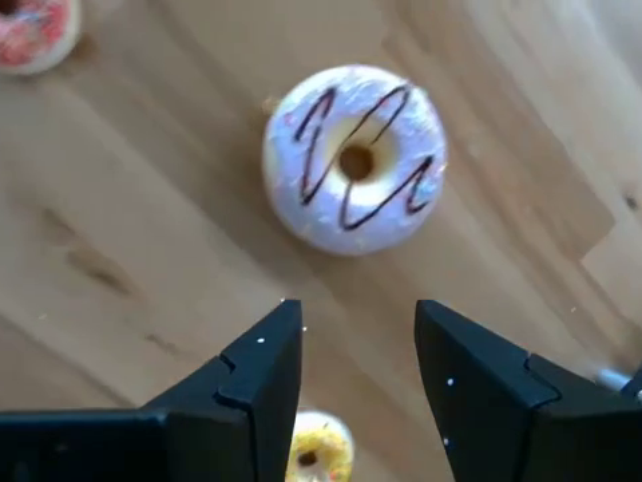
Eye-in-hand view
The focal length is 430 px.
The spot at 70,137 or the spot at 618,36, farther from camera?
The spot at 618,36.
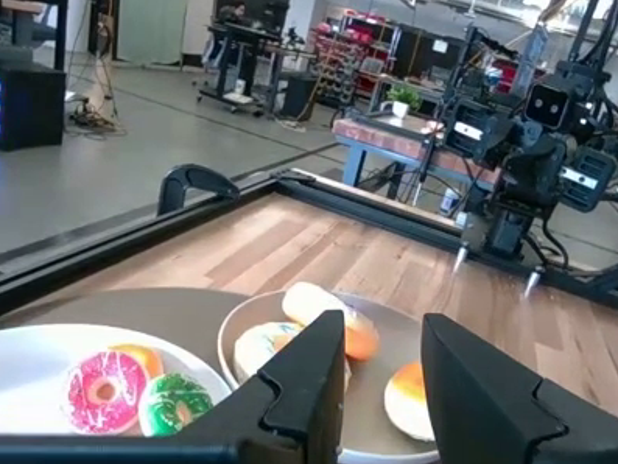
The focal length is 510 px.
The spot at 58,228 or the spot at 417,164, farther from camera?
The spot at 58,228.
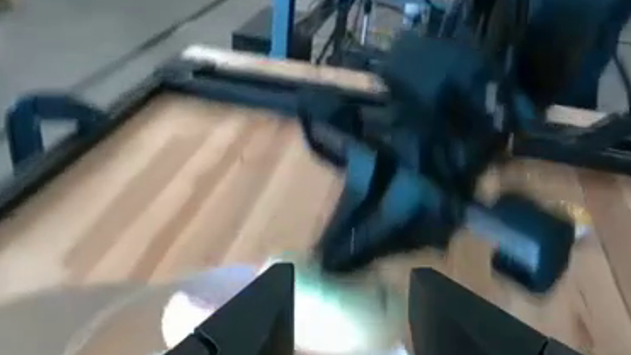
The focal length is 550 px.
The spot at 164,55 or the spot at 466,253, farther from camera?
The spot at 164,55.
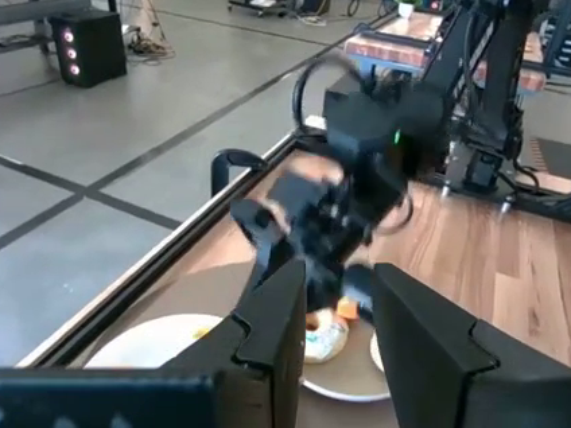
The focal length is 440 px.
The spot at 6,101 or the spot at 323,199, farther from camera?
The spot at 6,101.
